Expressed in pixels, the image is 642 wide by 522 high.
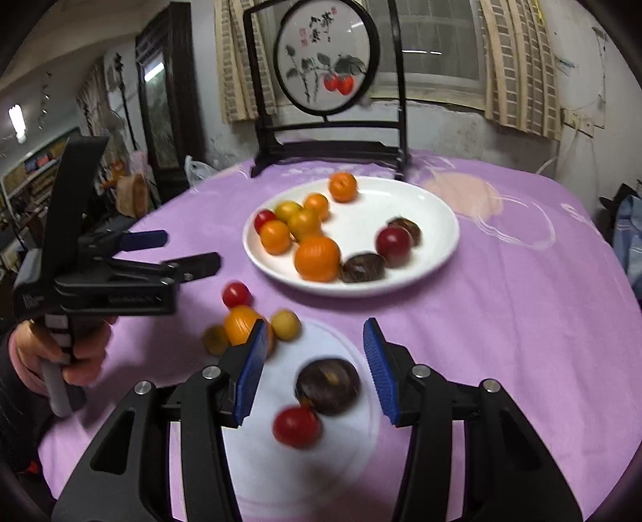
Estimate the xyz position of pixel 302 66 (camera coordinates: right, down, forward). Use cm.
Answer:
(-3.4, -43.7, 42.2)

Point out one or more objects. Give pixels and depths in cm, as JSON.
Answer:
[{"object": "small plate", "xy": [353, 426], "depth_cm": 13.8}]

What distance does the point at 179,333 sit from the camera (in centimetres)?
21.5

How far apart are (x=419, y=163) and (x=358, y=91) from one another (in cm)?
21.6

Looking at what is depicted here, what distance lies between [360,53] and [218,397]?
1.640 feet

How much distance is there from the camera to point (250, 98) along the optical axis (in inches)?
39.97

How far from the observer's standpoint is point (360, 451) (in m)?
0.123

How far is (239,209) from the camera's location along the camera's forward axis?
40.8cm

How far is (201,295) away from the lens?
254mm

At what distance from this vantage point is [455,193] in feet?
1.195

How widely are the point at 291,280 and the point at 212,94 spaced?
5.259 ft

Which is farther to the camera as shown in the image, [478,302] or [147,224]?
[147,224]

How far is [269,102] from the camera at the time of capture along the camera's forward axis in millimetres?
1029

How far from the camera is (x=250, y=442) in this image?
0.436 ft

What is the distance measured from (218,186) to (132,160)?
68.62 inches

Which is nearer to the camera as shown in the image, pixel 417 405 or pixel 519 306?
pixel 417 405

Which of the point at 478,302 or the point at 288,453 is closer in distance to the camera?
the point at 288,453

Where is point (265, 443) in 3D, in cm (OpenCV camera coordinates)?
(-3.6, 12.4, 13.2)
